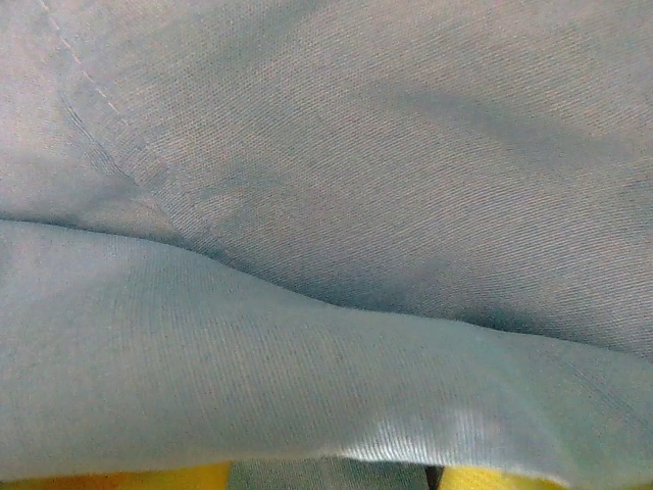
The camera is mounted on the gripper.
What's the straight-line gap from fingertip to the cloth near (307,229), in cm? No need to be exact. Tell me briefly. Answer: The cloth near (307,229) lies roughly 4 cm from the fingertips.
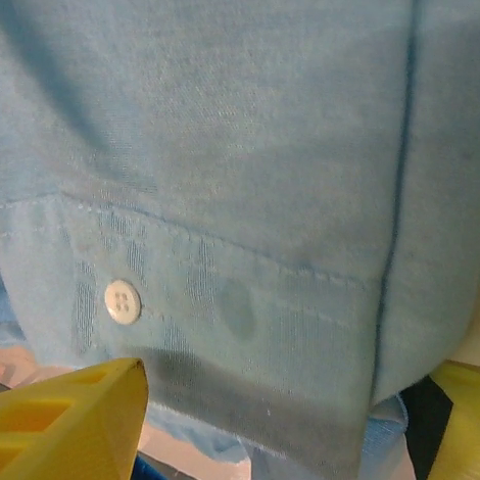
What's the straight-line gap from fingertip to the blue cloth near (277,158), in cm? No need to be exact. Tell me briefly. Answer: The blue cloth near (277,158) lies roughly 5 cm from the fingertips.
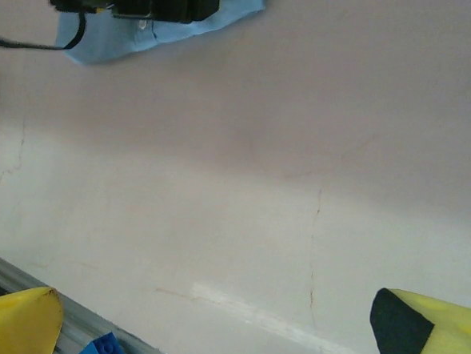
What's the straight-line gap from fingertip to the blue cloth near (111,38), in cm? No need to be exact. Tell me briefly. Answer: The blue cloth near (111,38) lies roughly 38 cm from the fingertips.
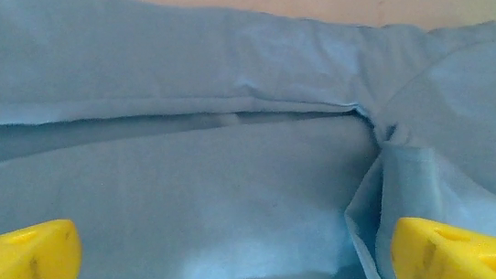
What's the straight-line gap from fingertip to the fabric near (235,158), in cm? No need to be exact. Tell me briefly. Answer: The fabric near (235,158) lies roughly 15 cm from the fingertips.
